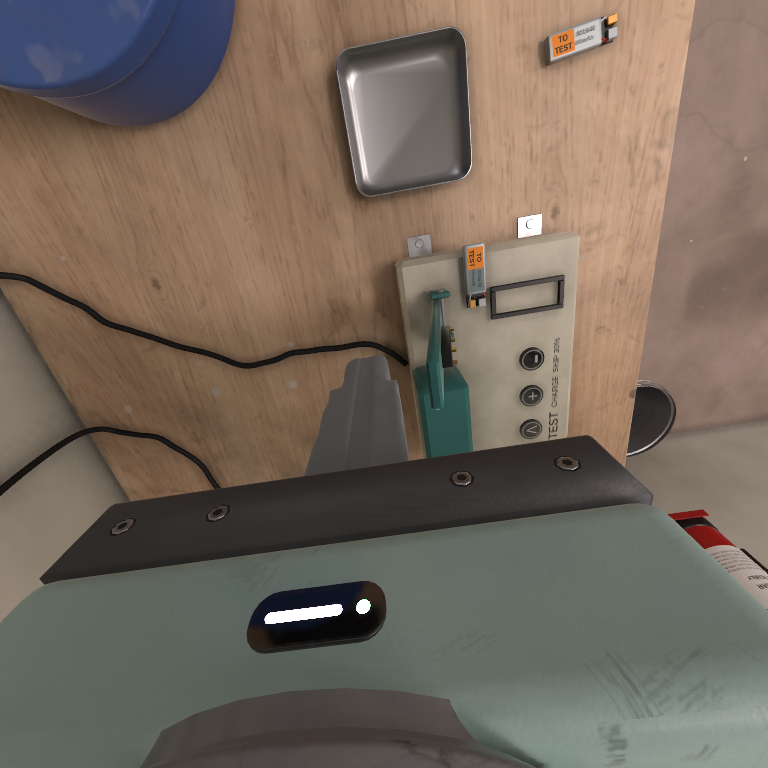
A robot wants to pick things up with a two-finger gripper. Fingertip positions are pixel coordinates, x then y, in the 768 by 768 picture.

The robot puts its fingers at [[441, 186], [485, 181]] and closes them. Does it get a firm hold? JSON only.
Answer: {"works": false, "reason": "finger_hits_object"}

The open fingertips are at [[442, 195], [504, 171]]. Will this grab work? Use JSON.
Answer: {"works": false, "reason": "slips"}

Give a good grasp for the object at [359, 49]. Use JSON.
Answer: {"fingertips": [[443, 116], [479, 109]]}

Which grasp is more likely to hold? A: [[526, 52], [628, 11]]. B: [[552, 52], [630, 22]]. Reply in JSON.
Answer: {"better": "A", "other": "finger_hits_object"}

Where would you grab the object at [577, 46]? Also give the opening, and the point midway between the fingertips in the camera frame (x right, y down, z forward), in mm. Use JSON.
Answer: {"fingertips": [[576, 7], [579, 74]], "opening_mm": 39, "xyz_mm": [146, -257, 254]}

